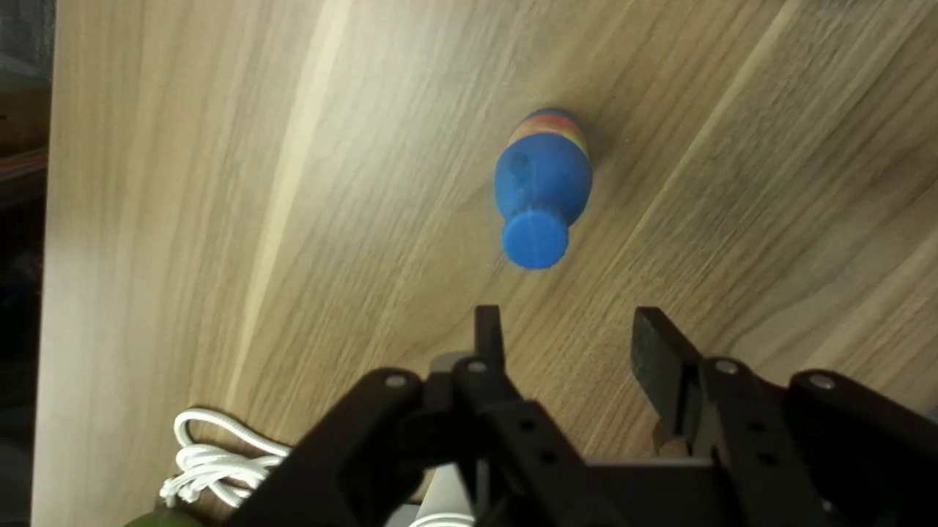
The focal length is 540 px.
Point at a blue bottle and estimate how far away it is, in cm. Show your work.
Location: (544, 180)
Edge pixels: (494, 189), (591, 189)
Span in the image = 591 - 494 = 97 px
Physical span ~ 3.1 cm
Distance = focal length * physical span / span in the image = 540 * 3.1 / 97 = 17.3 cm
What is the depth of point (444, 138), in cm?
24.2
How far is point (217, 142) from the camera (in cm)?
26.2
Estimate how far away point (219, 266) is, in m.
0.294
